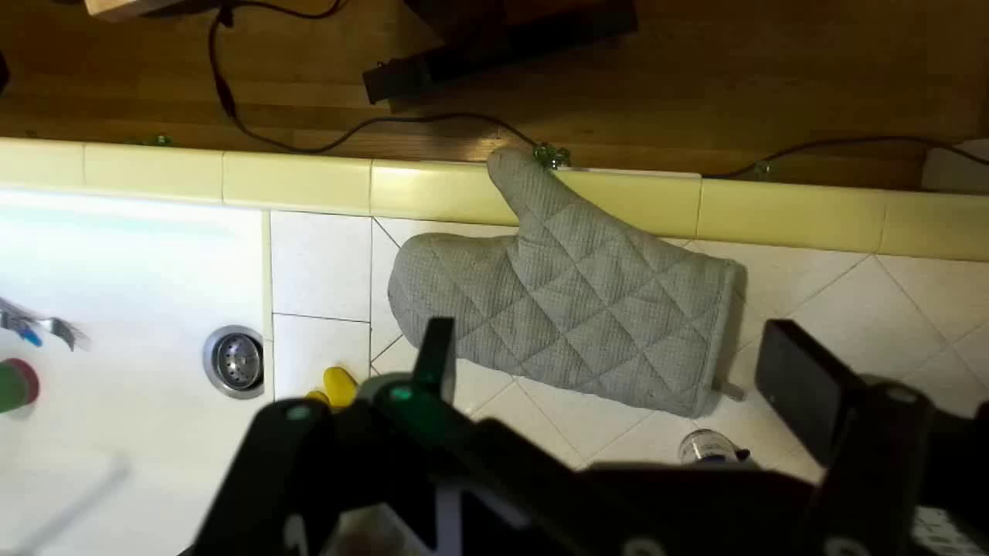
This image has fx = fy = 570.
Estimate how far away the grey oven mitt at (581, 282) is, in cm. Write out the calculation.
Real span ≈ 27.9 cm
Edge pixels: (420, 235), (725, 324)
Span in the image = √((725 - 420)² + (324 - 235)²) = 318 px
Distance from the camera = focal length × real span / span in the image = 570 × 27.9 / 318 = 50.0 cm
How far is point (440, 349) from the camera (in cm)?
13.6
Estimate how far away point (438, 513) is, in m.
0.098
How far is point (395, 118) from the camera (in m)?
1.410
